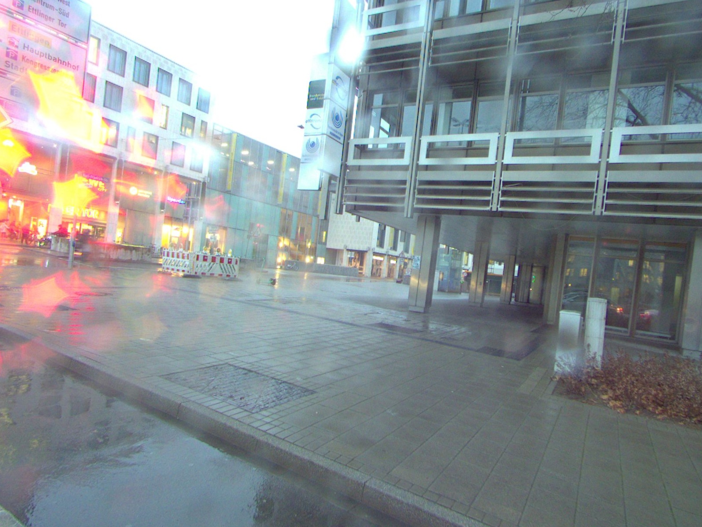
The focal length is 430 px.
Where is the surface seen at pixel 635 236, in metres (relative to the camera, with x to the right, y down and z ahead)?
(9.00, -0.83, 13.36)

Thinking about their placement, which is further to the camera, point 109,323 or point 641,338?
point 641,338

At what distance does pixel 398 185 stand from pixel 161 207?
4256cm

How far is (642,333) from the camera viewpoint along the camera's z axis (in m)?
13.4

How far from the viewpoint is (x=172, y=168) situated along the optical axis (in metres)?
50.8

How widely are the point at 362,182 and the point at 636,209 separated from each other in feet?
26.7

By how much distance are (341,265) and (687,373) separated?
63782 mm

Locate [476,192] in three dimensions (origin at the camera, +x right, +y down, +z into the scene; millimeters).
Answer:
(3787, -2048, 12922)

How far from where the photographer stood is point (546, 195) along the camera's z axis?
1189 cm

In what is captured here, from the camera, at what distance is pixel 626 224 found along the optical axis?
11070mm

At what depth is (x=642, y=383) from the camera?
619 centimetres

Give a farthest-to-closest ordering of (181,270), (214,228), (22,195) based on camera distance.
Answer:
(22,195), (214,228), (181,270)

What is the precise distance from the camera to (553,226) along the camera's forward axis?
43.2ft

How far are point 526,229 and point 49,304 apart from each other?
1334 centimetres

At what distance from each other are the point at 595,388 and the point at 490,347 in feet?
9.32

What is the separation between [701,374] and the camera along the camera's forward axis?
6.66 m

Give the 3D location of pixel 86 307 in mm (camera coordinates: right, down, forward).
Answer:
(-5286, 853, 8879)

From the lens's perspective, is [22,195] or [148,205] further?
[148,205]

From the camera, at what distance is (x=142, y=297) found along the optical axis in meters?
11.1

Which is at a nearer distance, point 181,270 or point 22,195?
point 181,270

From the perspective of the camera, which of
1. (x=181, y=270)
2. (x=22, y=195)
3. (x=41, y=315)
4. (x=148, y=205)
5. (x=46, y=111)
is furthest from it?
(x=148, y=205)

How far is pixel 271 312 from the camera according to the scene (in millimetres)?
10592

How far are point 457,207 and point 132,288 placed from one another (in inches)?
375
